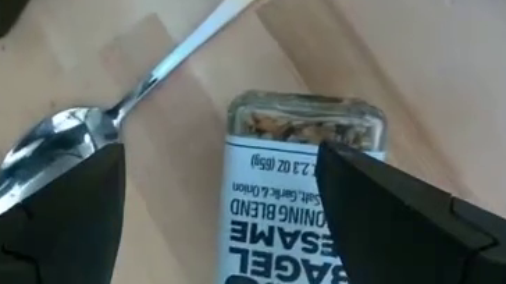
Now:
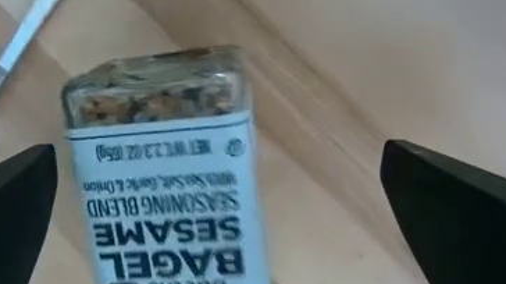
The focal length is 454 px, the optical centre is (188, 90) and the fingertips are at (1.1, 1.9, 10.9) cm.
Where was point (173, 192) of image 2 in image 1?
[308, 207]
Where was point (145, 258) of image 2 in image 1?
[269, 259]
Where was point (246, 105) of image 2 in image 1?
[383, 147]
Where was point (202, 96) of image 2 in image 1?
[350, 133]
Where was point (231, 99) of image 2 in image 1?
[372, 140]
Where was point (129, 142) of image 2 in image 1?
[282, 157]
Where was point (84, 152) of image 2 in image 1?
[240, 157]
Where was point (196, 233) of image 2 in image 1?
[320, 247]
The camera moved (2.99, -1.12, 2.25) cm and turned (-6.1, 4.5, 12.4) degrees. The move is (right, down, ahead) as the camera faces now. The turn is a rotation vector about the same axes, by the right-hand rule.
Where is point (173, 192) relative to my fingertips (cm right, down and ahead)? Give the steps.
Same point in image 1: (308, 207)
Lens distortion: small
Without the rotation = (308, 207) rotated by (6.1, -4.5, -12.4) degrees = (285, 132)
Disparity in x = 285 − 173 = 112 px
Pixels from centre = 285 − 188 = 97 px
Depth = (focal length × move right − pixels from centre × move ahead) ÷ disparity = (454 × 2.99 − 97 × 2.25) ÷ 112 = (1357.46 − 218.25) ÷ 112 = 1139.21 ÷ 112 = 10.2 cm
Right of the camera = (x − centre x) × depth ÷ focal length = (173 − 188) × 10.2 ÷ 454 = -0.3 cm
Down from the camera = (y − centre y) × depth ÷ focal length = (192 − 90) × 10.2 ÷ 454 = 2.3 cm
Offset = (right, down, depth) − fingertips = (-0.3, 2.3, 10.2) − (1.1, 1.9, 10.9) = (-1.4, 0.4, -0.7) cm
Between the fingers? yes
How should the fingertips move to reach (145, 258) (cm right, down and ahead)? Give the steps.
Same point in image 1: (269, 259)
Lens distortion: small
Without the rotation = (269, 259) rotated by (6.1, -4.5, -12.4) degrees = (259, 188)
Disparity in x = 259 − 145 = 114 px
Pixels from centre = 259 − 188 = 71 px
Depth = (focal length × move right − pixels from centre × move ahead) ÷ disparity = (454 × 2.99 − 71 × 2.25) ÷ 114 = (1357.46 − 159.75) ÷ 114 = 1197.71 ÷ 114 = 10.5 cm
Right of the camera = (x − centre x) × depth ÷ focal length = (145 − 188) × 10.5 ÷ 454 = -1.0 cm
Down from the camera = (y − centre y) × depth ÷ focal length = (258 − 90) × 10.5 ÷ 454 = 3.9 cm
Offset = (right, down, depth) − fingertips = (-1.0, 3.9, 10.5) − (1.1, 1.9, 10.9) = (-2.1, 2.0, -0.4) cm
Between the fingers? maybe
